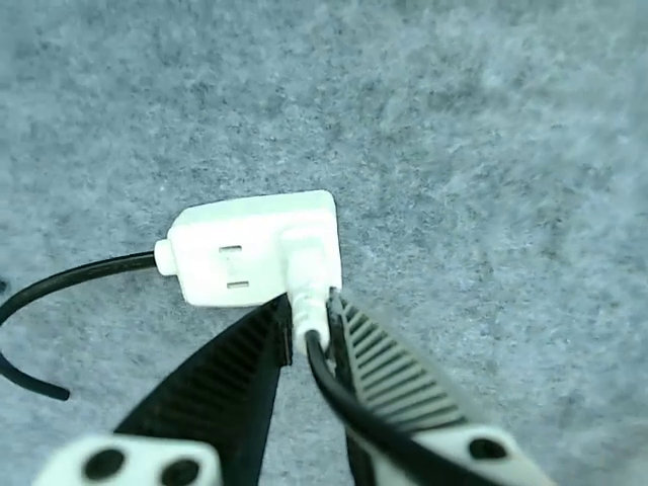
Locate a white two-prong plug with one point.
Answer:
(305, 274)

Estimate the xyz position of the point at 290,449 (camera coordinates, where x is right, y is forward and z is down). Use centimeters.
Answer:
(-1.3, 17.6, 7.8)

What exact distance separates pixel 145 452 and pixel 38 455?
0.198m

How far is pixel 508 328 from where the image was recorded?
4.55 inches

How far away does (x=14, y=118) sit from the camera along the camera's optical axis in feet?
0.318

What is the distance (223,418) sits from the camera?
87mm

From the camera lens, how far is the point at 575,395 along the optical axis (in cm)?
13.0

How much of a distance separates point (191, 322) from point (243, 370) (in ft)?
0.136

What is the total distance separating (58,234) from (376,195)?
0.271 ft

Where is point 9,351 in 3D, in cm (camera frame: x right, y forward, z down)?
(-11.0, 16.0, 3.7)

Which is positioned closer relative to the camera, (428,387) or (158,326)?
(428,387)

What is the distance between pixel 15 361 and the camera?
0.164 meters

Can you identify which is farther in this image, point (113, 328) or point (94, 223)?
point (113, 328)

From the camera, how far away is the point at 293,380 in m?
0.145

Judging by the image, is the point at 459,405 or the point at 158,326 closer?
the point at 459,405

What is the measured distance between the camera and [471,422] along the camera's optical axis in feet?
0.274

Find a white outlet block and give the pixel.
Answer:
(238, 254)

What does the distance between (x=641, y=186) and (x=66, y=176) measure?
0.121 meters

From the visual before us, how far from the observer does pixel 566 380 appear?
12.6 centimetres
